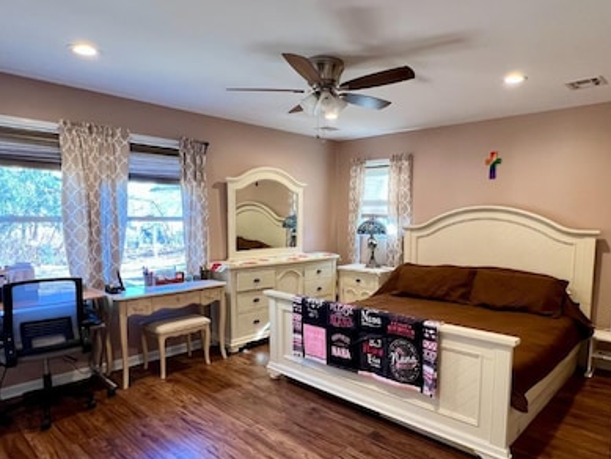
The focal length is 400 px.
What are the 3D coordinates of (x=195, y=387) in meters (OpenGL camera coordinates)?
(-0.87, -1.30, -3.23)

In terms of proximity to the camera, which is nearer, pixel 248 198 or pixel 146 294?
pixel 146 294

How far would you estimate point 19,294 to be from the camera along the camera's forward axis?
9.09 ft

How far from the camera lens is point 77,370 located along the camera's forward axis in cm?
347

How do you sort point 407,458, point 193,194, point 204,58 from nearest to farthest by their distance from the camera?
1. point 407,458
2. point 204,58
3. point 193,194

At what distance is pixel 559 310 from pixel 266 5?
3.04m

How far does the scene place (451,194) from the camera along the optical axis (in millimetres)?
4228

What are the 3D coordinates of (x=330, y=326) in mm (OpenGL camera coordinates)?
(195, -702, -2768)

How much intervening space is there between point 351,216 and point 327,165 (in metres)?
0.79

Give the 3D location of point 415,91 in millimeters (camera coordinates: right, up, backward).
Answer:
(908, 1087, -3210)

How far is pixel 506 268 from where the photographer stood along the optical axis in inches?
145

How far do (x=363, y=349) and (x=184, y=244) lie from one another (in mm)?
2263

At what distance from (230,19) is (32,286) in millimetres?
2150

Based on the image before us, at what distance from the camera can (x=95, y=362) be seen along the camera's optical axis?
3.52 meters

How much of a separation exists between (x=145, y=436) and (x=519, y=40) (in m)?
3.27

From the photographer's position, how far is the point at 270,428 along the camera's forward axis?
8.34ft

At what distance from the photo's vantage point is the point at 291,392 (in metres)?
3.07

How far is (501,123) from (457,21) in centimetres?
216

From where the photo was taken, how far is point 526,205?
144 inches

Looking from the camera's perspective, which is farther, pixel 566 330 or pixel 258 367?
pixel 258 367

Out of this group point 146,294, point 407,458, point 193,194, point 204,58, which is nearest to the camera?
point 407,458

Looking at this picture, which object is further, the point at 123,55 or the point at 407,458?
the point at 123,55

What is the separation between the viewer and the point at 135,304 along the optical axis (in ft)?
10.9
